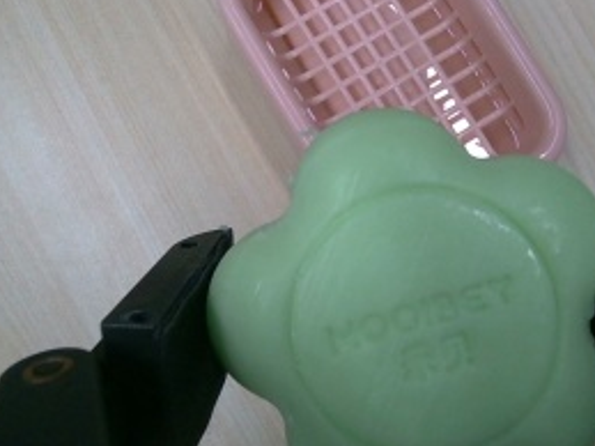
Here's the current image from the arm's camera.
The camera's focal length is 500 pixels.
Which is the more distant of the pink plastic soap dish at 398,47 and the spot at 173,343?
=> The pink plastic soap dish at 398,47 is farther.
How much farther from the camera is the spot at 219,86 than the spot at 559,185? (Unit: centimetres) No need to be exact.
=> The spot at 219,86 sits 13 cm further back.
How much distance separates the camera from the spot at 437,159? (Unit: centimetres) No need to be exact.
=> I'd say 7 cm.
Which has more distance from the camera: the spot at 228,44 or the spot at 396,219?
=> I think the spot at 228,44.
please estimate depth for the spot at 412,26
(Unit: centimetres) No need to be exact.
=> That's 18 cm.
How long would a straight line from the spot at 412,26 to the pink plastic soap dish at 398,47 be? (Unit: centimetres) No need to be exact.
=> Best guess: 1 cm.
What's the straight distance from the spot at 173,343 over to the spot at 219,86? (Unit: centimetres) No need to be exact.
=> Roughly 15 cm.
